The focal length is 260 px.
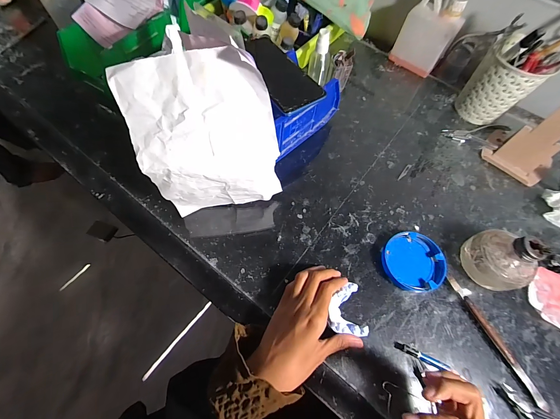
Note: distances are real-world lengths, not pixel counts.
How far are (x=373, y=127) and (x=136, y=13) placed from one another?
1.411 feet

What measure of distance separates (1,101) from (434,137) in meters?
0.75

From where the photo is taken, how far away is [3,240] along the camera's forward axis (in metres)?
1.07

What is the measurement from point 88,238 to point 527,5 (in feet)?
4.75

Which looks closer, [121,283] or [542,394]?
[542,394]

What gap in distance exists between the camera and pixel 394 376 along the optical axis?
29.6 centimetres

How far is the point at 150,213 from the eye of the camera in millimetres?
374

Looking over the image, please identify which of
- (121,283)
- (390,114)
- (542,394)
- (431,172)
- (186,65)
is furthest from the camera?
(121,283)

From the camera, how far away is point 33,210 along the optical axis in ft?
3.70

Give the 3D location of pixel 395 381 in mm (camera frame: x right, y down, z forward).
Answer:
(131, 196, 294)

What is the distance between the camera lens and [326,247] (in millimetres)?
361

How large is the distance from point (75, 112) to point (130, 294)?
0.78 m

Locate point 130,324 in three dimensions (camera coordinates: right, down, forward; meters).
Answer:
(-0.560, 0.430, 0.977)

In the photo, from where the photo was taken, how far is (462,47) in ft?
1.56

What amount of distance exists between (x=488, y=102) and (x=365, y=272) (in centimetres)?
35.7

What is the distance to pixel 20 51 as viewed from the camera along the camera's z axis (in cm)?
50.6

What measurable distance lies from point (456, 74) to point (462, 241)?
35.5 centimetres

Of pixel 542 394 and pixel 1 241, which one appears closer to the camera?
pixel 542 394

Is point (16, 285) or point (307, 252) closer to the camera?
point (307, 252)

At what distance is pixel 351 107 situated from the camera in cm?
48.1

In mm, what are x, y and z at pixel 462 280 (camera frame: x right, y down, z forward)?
(241, 94, 343)

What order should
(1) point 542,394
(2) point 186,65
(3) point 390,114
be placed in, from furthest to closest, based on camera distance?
(3) point 390,114 → (1) point 542,394 → (2) point 186,65

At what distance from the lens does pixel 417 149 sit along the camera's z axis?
1.454 feet
